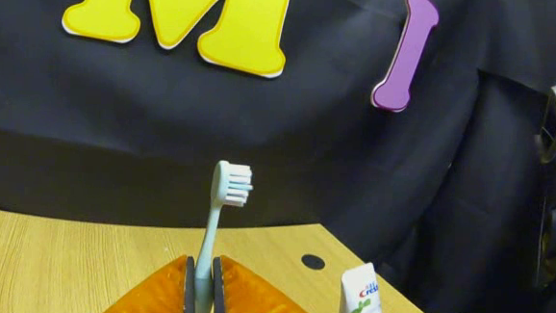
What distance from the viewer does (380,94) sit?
0.617m

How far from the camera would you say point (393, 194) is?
0.791 metres

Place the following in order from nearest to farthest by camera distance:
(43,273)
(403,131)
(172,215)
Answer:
(43,273) → (172,215) → (403,131)

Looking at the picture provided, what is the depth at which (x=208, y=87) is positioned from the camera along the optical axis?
0.437 metres

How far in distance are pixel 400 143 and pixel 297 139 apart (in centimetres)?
32.4

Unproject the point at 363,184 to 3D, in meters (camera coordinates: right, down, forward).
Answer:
(0.208, 0.077, 0.723)

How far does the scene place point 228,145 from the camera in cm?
49.2

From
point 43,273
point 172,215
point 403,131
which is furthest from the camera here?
point 403,131

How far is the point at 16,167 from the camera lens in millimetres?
332

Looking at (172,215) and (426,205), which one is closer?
(172,215)

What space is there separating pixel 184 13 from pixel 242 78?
0.475 feet

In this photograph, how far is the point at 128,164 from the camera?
0.423 m

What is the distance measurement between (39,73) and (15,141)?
118 mm

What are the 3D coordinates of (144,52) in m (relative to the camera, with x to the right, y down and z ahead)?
(-0.180, -0.164, 0.374)

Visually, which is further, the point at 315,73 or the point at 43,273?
the point at 315,73

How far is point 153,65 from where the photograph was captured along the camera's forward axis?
1.267ft

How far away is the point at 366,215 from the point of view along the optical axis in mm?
778

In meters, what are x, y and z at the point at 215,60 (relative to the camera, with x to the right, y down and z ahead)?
(-0.088, -0.161, 0.426)

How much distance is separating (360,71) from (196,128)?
0.344 m

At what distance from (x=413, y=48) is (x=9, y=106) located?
0.788 meters

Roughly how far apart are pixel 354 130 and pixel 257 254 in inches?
13.35

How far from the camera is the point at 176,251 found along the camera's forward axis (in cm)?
48.1

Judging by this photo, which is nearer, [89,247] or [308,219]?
[89,247]
